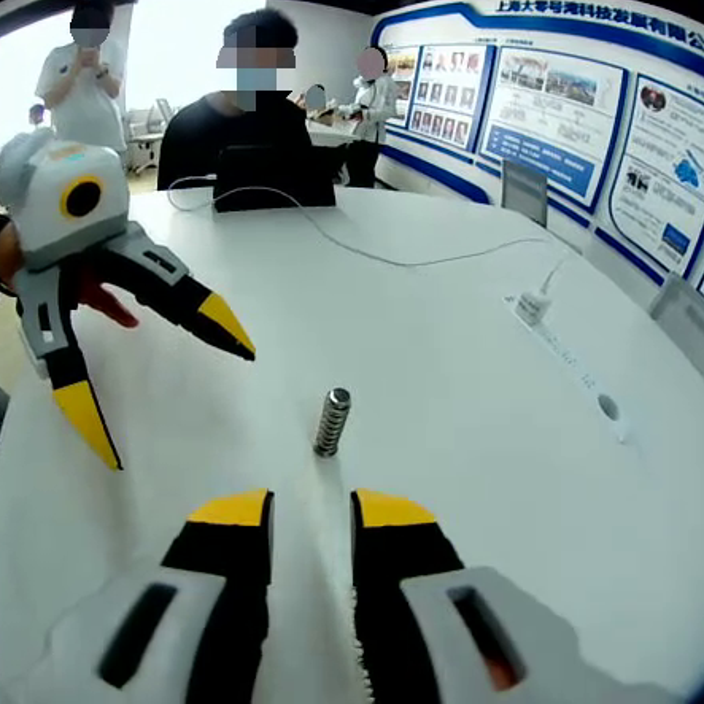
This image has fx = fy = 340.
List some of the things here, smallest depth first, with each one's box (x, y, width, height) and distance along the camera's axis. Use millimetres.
- metal spring: [313, 388, 38, 70], 178 mm
- white power adapter: [515, 254, 52, 72], 360 mm
- black laptop: [213, 145, 124, 68], 516 mm
- gray mesh chair: [502, 159, 46, 68], 1494 mm
- wall poster board: [408, 44, 85, 107], 2380 mm
- wall poster board: [385, 46, 35, 81], 2767 mm

